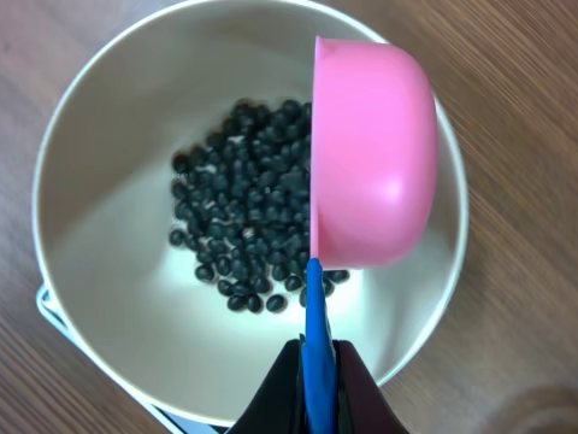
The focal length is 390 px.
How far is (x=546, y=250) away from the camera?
236mm

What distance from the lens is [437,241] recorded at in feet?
0.51

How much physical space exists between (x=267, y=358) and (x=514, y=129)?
202 millimetres

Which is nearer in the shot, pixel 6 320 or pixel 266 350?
pixel 266 350

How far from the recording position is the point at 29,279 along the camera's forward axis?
0.908 feet

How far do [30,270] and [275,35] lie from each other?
0.23m

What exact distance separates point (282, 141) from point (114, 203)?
8.7 cm

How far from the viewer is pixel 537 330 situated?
0.24 meters

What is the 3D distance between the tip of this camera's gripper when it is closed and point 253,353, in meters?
0.11

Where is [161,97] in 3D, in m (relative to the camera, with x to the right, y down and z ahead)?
(-0.059, -0.056, 0.188)

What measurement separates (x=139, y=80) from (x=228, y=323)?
0.414 feet

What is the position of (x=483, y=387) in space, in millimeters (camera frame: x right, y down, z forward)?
(127, 111, 244)

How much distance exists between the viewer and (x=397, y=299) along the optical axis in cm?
17.5

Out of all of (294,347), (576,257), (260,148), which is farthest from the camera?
(576,257)

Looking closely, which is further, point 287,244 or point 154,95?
point 287,244

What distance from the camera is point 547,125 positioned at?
0.23m

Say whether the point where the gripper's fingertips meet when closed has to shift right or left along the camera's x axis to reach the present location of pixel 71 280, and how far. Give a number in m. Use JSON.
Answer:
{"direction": "left", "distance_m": 0.097}

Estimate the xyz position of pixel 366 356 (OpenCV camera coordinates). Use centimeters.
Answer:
(3.4, 6.1, 16.8)

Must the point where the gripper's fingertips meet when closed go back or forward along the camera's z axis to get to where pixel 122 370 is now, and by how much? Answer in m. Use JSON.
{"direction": "forward", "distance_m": 0.068}

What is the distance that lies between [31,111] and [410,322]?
0.895 ft

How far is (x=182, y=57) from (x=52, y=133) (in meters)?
0.06

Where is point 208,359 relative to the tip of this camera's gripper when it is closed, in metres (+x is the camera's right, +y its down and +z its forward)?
(-0.045, 0.032, 0.092)

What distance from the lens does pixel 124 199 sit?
19.9cm

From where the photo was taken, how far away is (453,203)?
14.5cm

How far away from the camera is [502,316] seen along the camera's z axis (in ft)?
0.79

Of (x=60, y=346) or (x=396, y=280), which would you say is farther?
(x=60, y=346)

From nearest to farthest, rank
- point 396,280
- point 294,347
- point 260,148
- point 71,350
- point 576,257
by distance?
point 294,347, point 396,280, point 260,148, point 576,257, point 71,350
